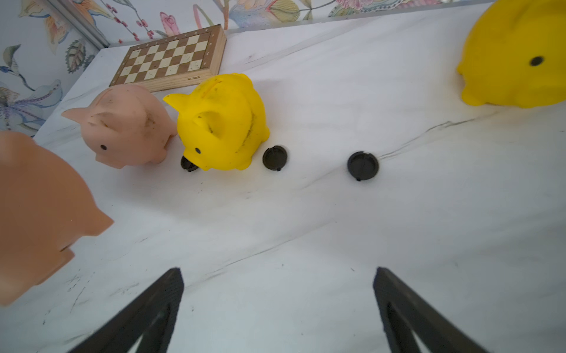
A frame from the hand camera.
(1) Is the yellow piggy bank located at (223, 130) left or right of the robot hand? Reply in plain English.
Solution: The yellow piggy bank located at (223, 130) is positioned to the gripper's left.
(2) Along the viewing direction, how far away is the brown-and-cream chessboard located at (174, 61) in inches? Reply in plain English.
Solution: The camera is separated from the brown-and-cream chessboard by 16 inches.
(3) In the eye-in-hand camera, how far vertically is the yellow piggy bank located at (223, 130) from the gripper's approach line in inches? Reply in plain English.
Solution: In the gripper frame, the yellow piggy bank located at (223, 130)'s up/down displacement from the approach line is 1 inch up.
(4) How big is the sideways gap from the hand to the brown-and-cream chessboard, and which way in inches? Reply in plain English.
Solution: Measured sideways from the fingers, the position of the brown-and-cream chessboard is 8 inches left.
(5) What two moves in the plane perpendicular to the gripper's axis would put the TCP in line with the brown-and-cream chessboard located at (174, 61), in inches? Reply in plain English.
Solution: In the tool frame, pointing the fingers straight at the brown-and-cream chessboard located at (174, 61) calls for a shift of 8 inches left and 4 inches up.
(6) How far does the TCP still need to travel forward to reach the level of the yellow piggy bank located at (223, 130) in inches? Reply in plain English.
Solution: Looking down the gripper's axis, the fingertips are behind the yellow piggy bank located at (223, 130) by 5 inches.
